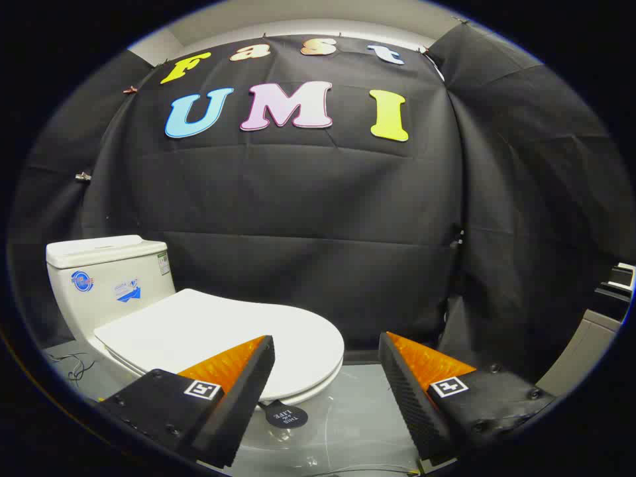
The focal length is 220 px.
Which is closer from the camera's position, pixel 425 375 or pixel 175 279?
pixel 425 375

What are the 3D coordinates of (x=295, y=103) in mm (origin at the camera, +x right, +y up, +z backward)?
(-100, 627, -716)

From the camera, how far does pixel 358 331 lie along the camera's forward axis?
0.758 metres

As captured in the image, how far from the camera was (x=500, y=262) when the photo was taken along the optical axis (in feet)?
1.809

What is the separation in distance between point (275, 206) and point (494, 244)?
79.8 centimetres

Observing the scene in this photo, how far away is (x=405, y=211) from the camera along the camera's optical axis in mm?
759

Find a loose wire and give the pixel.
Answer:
[72,366]

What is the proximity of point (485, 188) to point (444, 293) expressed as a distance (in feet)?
1.719

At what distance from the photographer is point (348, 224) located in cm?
75.0

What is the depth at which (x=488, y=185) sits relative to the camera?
0.607 meters

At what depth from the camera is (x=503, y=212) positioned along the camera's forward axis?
548 mm

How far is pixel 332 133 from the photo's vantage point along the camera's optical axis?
0.733 metres

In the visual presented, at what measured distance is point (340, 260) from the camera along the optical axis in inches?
29.51

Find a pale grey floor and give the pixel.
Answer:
[356,411]

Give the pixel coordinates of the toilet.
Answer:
(117, 291)

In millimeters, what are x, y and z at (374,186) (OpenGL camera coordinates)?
(204, 219, -752)

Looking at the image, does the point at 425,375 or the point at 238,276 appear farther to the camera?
the point at 238,276

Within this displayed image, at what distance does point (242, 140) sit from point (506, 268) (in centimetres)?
109.4

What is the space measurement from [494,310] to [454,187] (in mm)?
585

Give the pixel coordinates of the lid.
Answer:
[216, 334]

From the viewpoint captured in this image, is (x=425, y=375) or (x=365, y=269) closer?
(x=425, y=375)
